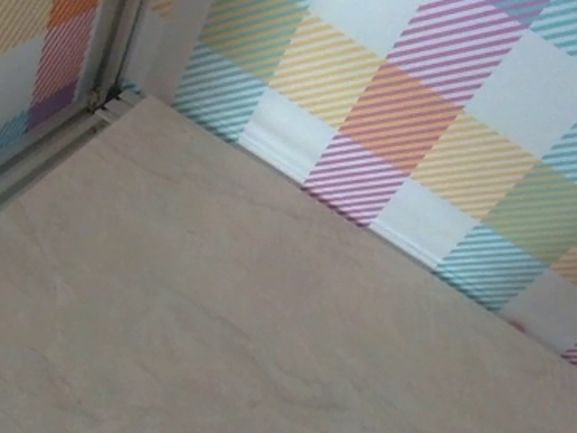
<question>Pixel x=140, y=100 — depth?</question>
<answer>Roughly 68.7 centimetres</answer>
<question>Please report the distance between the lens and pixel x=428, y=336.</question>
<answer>Roughly 61.7 centimetres</answer>
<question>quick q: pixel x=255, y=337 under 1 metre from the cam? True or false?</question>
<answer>True</answer>
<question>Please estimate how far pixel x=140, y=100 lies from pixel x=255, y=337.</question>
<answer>Roughly 32.4 centimetres</answer>
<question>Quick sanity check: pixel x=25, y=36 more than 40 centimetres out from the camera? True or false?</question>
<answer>True</answer>
